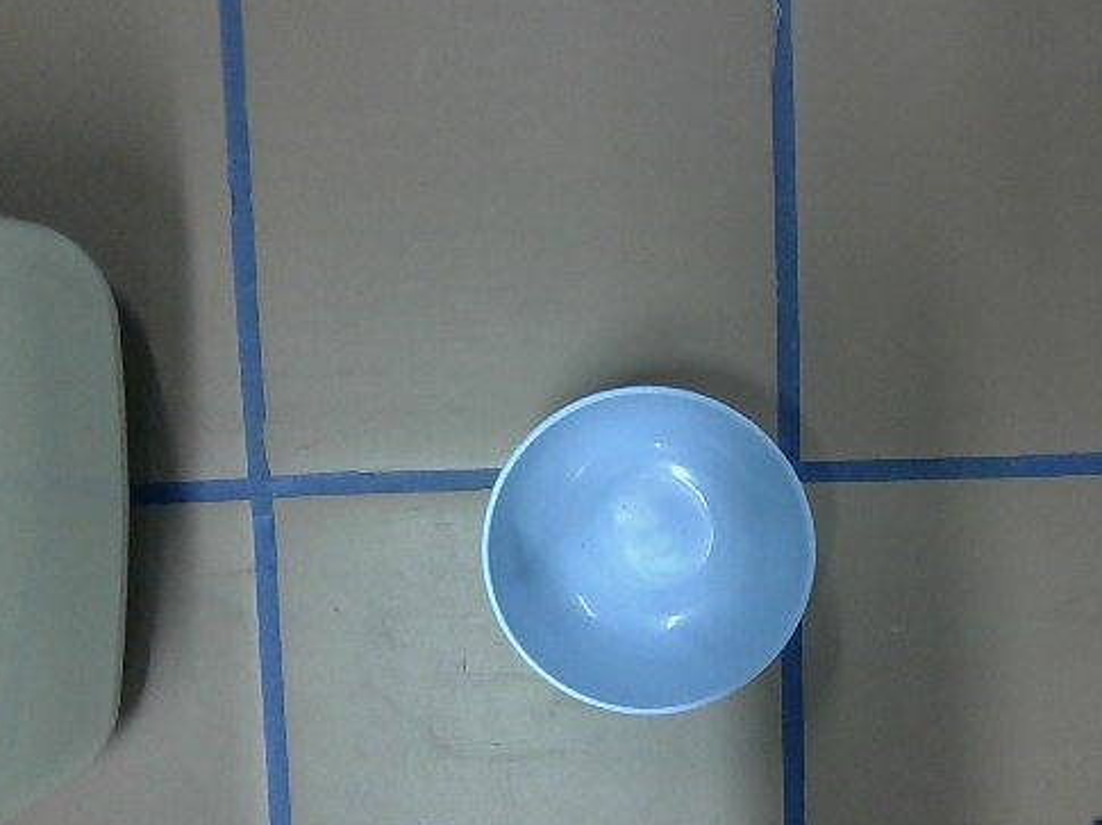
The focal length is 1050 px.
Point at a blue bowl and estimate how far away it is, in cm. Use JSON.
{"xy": [650, 523], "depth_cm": 48.0}
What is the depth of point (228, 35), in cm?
46.1
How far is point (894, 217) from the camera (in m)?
0.469
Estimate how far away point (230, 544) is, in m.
0.481
